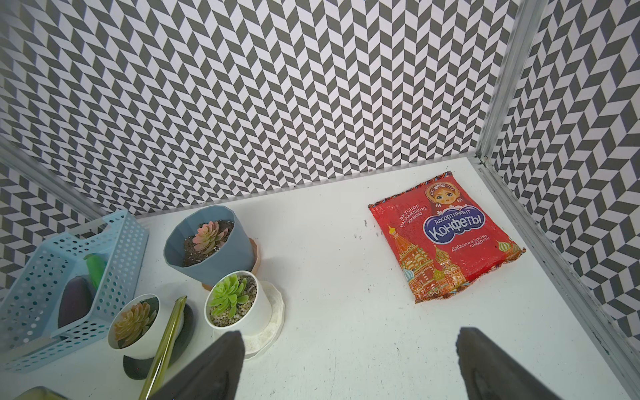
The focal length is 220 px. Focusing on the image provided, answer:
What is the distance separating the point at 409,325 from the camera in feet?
1.280

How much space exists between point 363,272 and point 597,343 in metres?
0.382

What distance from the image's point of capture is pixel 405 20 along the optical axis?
0.430m

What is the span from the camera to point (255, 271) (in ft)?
1.622

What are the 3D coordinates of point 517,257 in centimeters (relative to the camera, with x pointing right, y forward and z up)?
(32.4, 40.0, -8.0)

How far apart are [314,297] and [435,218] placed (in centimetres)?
28.5

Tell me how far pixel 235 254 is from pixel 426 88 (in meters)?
0.541

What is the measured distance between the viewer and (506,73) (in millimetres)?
499

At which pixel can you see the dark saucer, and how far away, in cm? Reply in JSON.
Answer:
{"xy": [138, 367], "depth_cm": 41.0}

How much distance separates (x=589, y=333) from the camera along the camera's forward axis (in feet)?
1.181

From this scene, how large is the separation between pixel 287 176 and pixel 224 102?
0.234 metres

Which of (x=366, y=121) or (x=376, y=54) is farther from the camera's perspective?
(x=366, y=121)

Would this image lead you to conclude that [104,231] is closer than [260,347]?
No

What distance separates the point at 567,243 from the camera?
44.9 centimetres

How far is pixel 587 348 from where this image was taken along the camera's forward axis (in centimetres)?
33.5

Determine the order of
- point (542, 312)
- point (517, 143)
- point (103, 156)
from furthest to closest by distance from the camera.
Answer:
point (103, 156)
point (517, 143)
point (542, 312)

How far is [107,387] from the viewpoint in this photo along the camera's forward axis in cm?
40.3

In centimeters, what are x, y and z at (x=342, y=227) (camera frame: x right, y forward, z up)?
(1.7, 54.5, -4.4)
